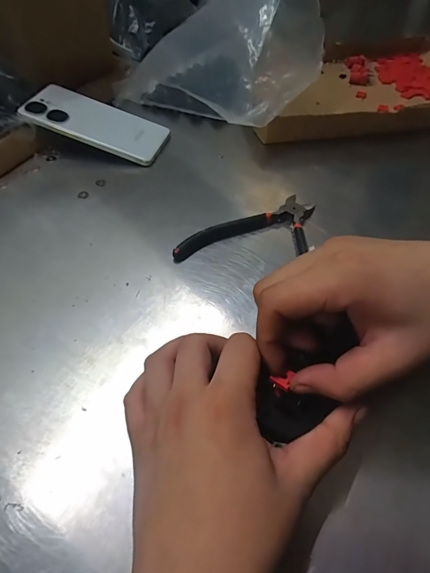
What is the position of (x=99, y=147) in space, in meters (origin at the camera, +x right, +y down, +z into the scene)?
(-0.133, -0.160, 0.392)

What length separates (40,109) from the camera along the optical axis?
1.290 ft

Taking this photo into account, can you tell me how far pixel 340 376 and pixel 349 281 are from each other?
0.053 m

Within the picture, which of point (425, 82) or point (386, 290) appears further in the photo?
point (425, 82)

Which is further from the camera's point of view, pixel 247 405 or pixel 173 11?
pixel 173 11

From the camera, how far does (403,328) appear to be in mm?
172

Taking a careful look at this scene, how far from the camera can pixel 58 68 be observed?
0.498 m

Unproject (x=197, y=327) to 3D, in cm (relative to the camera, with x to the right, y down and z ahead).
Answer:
(-2.4, 5.9, 48.1)

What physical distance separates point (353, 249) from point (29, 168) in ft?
1.241

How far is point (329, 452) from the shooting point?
0.577 feet

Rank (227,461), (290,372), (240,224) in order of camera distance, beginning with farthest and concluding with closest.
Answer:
(240,224)
(290,372)
(227,461)

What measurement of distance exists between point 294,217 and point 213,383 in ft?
0.677

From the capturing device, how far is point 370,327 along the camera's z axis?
0.178m

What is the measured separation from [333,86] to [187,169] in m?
0.256

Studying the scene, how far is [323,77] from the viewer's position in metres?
0.524

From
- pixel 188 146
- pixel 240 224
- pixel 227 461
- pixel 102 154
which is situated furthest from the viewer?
pixel 188 146

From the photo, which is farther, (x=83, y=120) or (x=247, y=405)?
(x=83, y=120)

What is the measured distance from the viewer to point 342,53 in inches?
21.64

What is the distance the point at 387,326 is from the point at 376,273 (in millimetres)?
29

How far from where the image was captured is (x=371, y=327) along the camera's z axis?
178 mm

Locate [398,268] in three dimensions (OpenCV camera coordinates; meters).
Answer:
(0.092, -0.009, 0.170)

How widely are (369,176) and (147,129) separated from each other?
26.9 cm

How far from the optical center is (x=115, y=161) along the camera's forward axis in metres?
0.398
